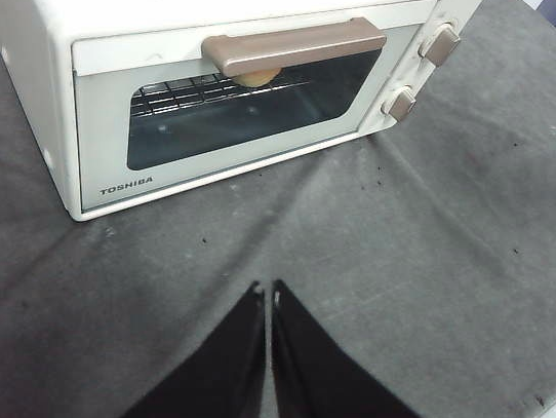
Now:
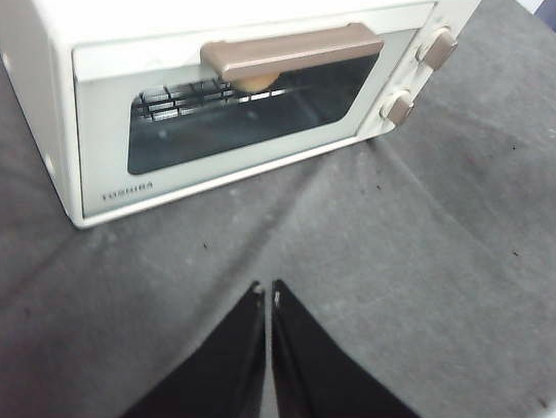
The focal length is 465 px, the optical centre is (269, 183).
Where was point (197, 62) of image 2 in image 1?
[198, 56]
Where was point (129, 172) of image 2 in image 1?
[129, 166]
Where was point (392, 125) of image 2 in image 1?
[393, 121]
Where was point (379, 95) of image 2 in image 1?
[380, 90]
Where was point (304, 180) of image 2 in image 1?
[304, 175]
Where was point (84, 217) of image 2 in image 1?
[83, 210]
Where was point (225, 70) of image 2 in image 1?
[225, 65]
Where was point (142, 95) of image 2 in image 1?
[142, 89]
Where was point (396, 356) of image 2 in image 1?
[395, 353]
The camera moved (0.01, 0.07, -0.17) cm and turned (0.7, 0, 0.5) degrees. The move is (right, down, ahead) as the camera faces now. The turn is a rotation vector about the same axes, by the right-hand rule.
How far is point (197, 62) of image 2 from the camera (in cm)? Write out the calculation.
In image 1: (198, 56)
Lens distortion: small
With the camera's turn undone = (198, 56) rotated by (-0.7, 0, -0.5) degrees = (197, 63)
Disparity in y = 63 − 62 = 1 px, too small to triangulate
Depth by eye ≈ 29.1 cm
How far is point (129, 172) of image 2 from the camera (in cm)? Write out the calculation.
In image 1: (129, 166)
Lens distortion: small
With the camera's turn undone = (129, 166) rotated by (-0.7, 0, -0.5) degrees = (129, 173)
Disparity in y = 173 − 172 = 1 px, too small to triangulate
Depth by eye ≈ 35.3 cm
